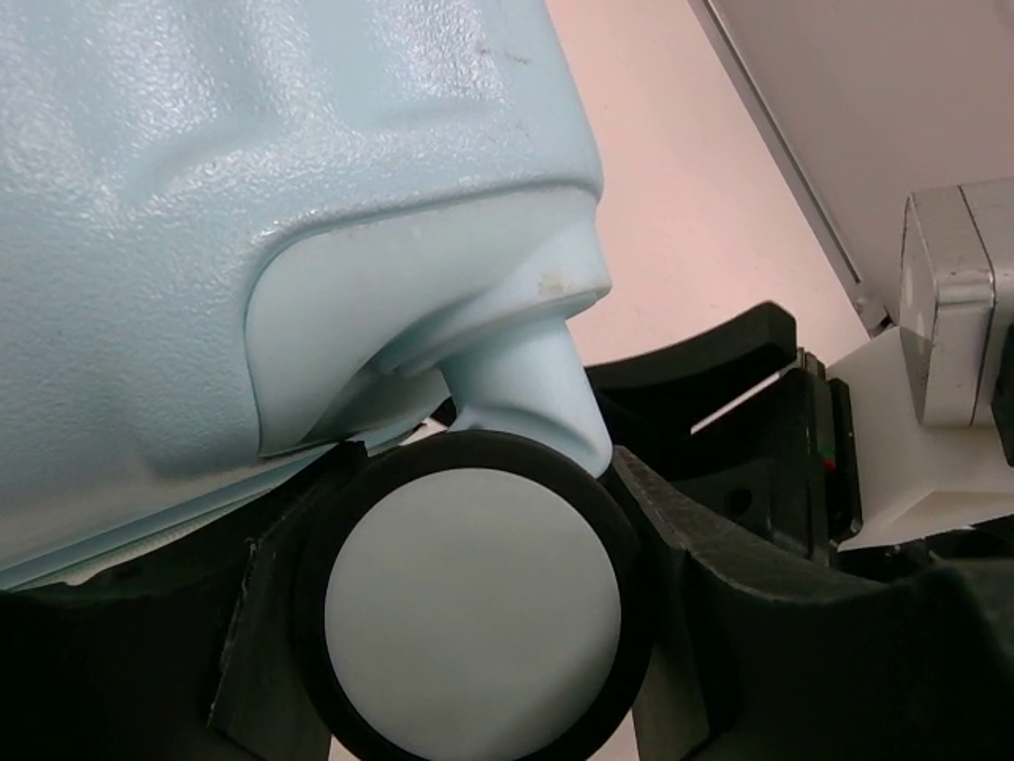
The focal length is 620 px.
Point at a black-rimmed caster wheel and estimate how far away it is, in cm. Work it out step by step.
Position in the image: (469, 614)
Edge pixels: (295, 596), (644, 596)
Apparent size = 644 - 295 = 349 px
Actual size ≈ 5.4 cm
Depth = focal length × actual size / apparent size = 620 × 5.4 / 349 = 9.6 cm
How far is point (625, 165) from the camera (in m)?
0.434
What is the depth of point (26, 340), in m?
0.075
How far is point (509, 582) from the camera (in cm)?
9.9
